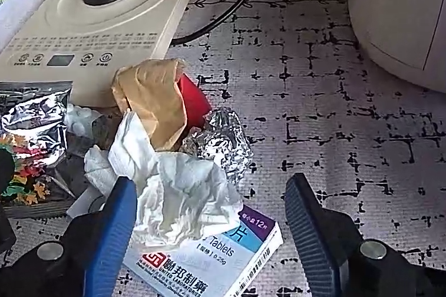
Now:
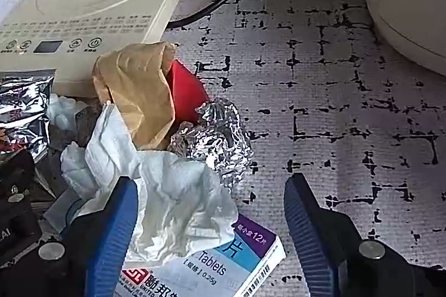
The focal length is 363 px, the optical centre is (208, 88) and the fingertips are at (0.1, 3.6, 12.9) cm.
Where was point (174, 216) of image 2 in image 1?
[189, 206]
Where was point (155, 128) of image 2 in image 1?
[168, 132]
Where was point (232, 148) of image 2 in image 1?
[235, 149]
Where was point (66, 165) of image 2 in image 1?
[89, 166]
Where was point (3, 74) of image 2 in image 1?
[22, 85]
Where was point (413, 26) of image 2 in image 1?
[391, 42]
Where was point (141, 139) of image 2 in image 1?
[156, 142]
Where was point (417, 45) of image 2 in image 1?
[395, 59]
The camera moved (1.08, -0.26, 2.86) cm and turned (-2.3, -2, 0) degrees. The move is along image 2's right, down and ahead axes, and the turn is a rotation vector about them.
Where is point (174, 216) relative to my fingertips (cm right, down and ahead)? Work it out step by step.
Same point in image 1: (189, 206)
Lens distortion: small
With the camera's turn undone = (189, 206) rotated by (2.3, 2, 0) degrees = (202, 190)
Parallax in x = 202 - 174 = 28 px
Pixels from centre = 202 - 208 = -6 px
Depth = (focal length * move right - pixels from centre * move ahead) / parallax = (363 * 1.08 - (-6) * 2.86) / 28 = (392.04 - (-17.16)) / 28 = 409.2 / 28 = 14.6 cm
Right of the camera ≈ -1.5 cm
Down from the camera ≈ 5.4 cm
From the fingertips = (right, down, depth) - fingertips = (-1.5, 5.4, 14.6) - (0.1, 3.6, 12.9) = (-1.6, 1.8, 1.7) cm
Between the fingers? no
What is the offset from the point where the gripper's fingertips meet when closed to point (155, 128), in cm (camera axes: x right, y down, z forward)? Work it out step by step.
Same point in image 1: (168, 132)
Lens distortion: small
With the camera's turn undone = (168, 132) rotated by (2.3, 2, 0) degrees = (181, 117)
Parallax in x = 181 - 155 = 26 px
Pixels from centre = 181 - 208 = -27 px
Depth = (focal length * move right - pixels from centre * move ahead) / parallax = (363 * 1.08 - (-27) * 2.86) / 26 = (392.04 - (-77.22)) / 26 = 469.26 / 26 = 18.0 cm
Right of the camera = (x - centre x) * depth / focal length = (155 - 208) * 18.0 / 363 = -2.6 cm
Down from the camera = (y - centre y) * depth / focal length = (128 - 88) * 18.0 / 363 = 2.0 cm
From the fingertips = (right, down, depth) - fingertips = (-2.6, 2.0, 18.0) - (0.1, 3.6, 12.9) = (-2.7, -1.6, 5.1) cm
Between the fingers? no
